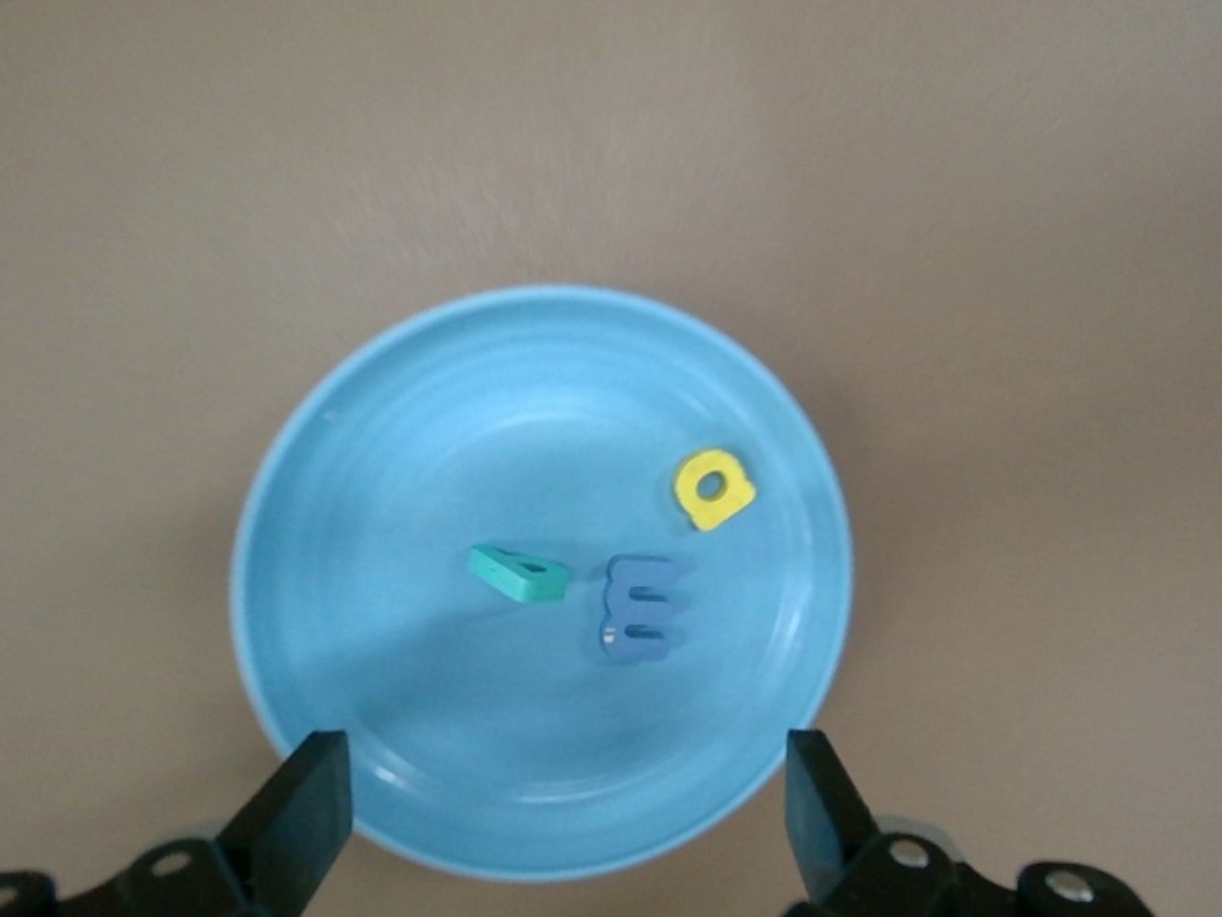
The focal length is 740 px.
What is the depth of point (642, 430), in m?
0.253
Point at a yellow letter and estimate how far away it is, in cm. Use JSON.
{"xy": [711, 490], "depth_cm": 26.0}
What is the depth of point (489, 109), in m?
0.238
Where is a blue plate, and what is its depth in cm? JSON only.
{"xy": [344, 575], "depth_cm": 24.1}
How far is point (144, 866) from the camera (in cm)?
10.2
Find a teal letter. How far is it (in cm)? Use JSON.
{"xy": [516, 572], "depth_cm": 23.3}
